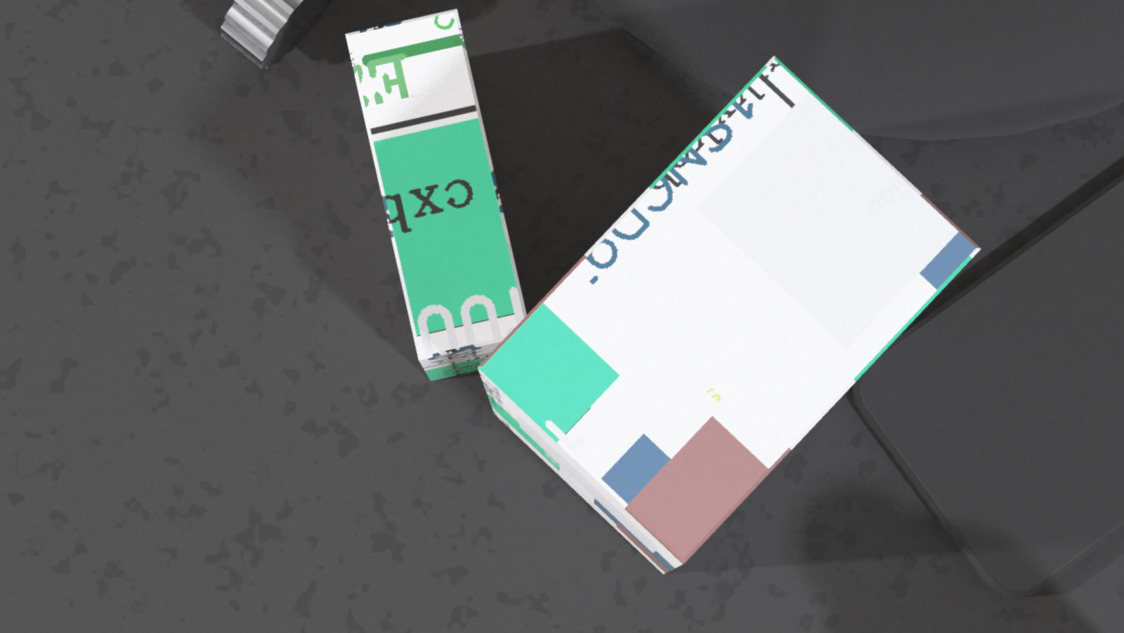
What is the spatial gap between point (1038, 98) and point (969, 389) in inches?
3.11

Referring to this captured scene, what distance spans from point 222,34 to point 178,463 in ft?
0.38

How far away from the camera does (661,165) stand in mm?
882

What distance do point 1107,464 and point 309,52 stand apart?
9.47 inches

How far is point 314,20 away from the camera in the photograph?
2.888ft

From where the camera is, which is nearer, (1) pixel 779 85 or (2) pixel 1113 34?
(1) pixel 779 85

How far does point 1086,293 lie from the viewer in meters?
0.87

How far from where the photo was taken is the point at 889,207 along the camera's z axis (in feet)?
2.35

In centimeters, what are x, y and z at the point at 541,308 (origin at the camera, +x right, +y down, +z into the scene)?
(-0.4, -0.2, 71.5)

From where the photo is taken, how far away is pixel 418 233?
2.653 feet

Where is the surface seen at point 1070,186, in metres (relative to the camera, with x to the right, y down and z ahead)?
(0.137, -0.035, 0.881)

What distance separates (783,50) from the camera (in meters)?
0.87

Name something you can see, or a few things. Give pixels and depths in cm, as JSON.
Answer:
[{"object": "box", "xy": [722, 316], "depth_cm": 71.5}]

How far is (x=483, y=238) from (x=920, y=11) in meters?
0.15

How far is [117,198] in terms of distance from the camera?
882mm

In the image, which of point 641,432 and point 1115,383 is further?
point 1115,383

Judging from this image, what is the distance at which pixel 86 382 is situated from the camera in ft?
2.88
